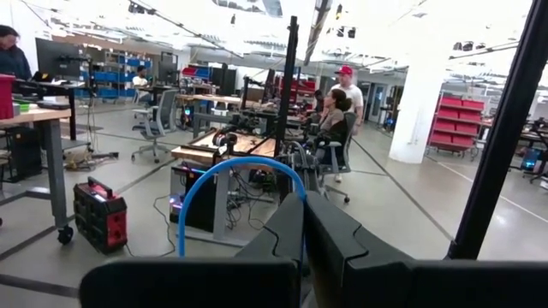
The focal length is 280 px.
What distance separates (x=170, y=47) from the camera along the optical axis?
207.74 inches

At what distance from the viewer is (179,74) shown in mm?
5309

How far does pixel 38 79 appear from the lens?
139.79 inches

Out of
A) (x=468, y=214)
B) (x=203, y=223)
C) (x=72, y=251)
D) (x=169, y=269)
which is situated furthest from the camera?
(x=203, y=223)

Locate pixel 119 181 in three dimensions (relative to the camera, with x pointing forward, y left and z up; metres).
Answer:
(3.219, 1.825, -0.299)

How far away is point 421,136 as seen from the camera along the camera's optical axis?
207.84 inches

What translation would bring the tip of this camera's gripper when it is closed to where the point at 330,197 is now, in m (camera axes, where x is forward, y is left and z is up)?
(3.381, -0.672, -0.496)

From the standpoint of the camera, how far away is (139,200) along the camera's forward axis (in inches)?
112.09

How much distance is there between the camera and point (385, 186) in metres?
4.219

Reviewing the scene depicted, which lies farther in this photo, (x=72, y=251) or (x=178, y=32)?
(x=178, y=32)

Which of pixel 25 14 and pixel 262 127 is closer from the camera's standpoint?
pixel 262 127

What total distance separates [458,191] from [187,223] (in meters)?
4.204

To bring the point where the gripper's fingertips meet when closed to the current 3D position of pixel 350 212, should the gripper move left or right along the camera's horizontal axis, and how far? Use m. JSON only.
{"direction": "right", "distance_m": 0.853}

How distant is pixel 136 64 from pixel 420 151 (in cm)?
578.1

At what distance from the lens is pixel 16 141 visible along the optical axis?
287.0 centimetres

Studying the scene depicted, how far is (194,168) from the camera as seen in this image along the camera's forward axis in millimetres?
2409

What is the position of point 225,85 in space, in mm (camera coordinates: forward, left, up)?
(5253, 949, 1348)

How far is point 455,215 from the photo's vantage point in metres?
3.471

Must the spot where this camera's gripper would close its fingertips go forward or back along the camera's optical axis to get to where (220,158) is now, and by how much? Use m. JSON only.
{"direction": "forward", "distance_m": 1.943}

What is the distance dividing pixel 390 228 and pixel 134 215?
2.566 m

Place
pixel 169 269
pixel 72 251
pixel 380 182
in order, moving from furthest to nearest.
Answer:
1. pixel 380 182
2. pixel 72 251
3. pixel 169 269

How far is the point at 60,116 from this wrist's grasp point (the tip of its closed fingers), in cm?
214.2

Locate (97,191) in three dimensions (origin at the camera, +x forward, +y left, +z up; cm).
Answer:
(205.7, 133.5, -26.2)

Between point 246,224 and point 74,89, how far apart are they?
3143 millimetres

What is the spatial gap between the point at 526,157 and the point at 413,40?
3.213m

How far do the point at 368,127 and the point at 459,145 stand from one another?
193.0cm

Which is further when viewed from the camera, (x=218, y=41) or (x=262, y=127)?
(x=218, y=41)
